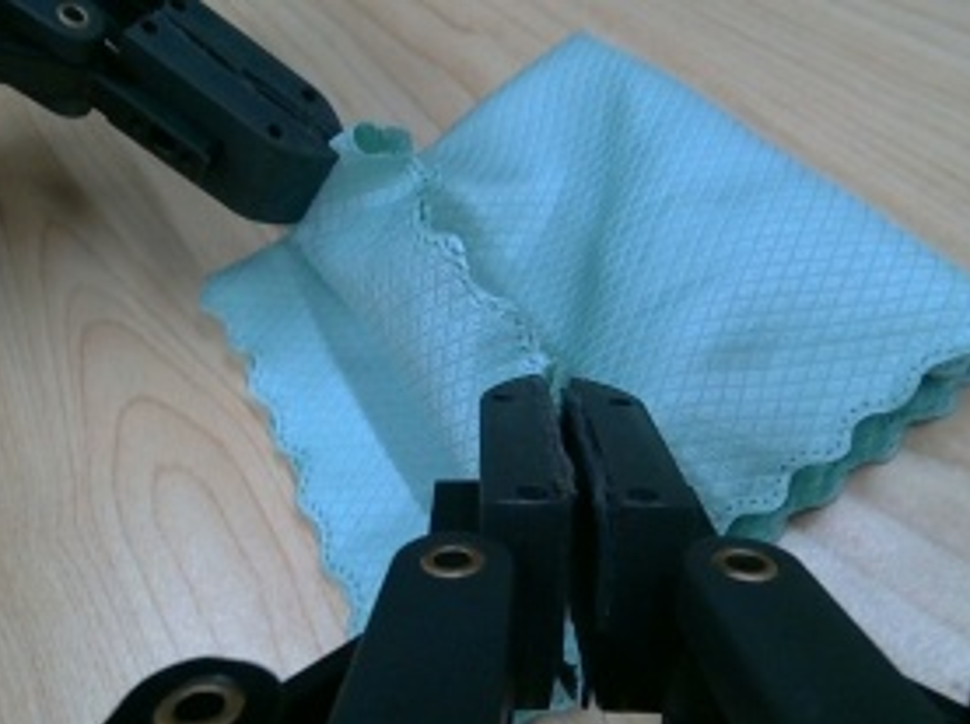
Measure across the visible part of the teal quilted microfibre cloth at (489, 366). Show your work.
Actual span ≈ 11.5 cm
Opposite edges: (293, 458), (851, 198)
Span in the image = √((851 - 293)² + (458 - 198)²) = 616 px
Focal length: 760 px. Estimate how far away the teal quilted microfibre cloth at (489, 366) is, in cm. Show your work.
Depth = focal length × actual span / span in the image = 760 × 11.5 / 616 = 14.2 cm
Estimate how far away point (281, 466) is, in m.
0.151
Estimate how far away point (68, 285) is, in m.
0.191
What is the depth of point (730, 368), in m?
0.117
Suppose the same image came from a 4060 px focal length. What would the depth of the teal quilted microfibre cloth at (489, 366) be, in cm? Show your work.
Depth = focal length × actual span / span in the image = 4060 × 11.5 / 616 = 75.8 cm
